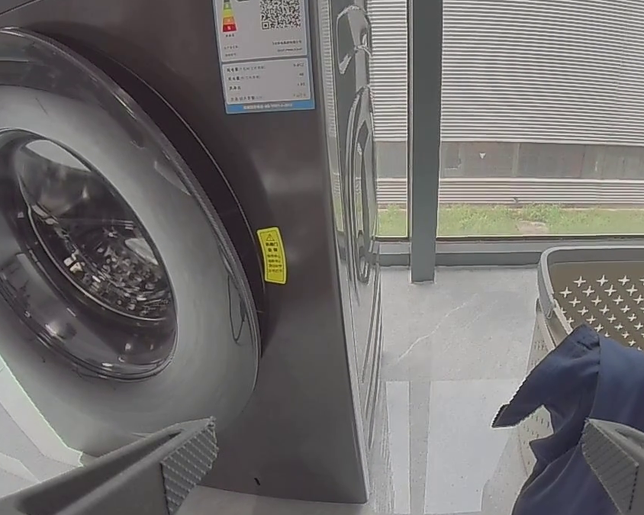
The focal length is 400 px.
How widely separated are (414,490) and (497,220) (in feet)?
2.675

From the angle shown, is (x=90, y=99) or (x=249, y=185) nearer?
(x=90, y=99)

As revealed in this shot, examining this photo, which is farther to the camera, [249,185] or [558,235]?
[558,235]

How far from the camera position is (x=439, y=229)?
1153 mm

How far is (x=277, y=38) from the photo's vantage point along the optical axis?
0.243 metres

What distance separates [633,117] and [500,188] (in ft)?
1.480

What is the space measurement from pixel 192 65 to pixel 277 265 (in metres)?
0.172

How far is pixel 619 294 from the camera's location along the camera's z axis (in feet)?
1.744

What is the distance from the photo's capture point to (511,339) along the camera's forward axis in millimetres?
845

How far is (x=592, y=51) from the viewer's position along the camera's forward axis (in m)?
0.808

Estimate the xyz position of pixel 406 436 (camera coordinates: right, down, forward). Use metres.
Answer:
(0.145, 0.328, 0.685)

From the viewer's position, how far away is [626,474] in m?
0.072

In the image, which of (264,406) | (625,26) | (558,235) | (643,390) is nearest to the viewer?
(643,390)

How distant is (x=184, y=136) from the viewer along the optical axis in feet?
0.925

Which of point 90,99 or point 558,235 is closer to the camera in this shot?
point 90,99

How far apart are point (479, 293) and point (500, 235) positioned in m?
0.251

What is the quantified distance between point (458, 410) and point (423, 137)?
1.957ft

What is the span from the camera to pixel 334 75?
27.4 centimetres

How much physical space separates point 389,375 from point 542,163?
729 millimetres

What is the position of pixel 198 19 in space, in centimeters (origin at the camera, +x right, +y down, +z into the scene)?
(-9.0, -16.0, 24.4)

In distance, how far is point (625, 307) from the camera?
21.29 inches

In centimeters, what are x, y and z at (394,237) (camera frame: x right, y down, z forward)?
(21.3, -5.7, 115.5)

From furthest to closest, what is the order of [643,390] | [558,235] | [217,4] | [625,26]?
[558,235] > [625,26] > [643,390] > [217,4]
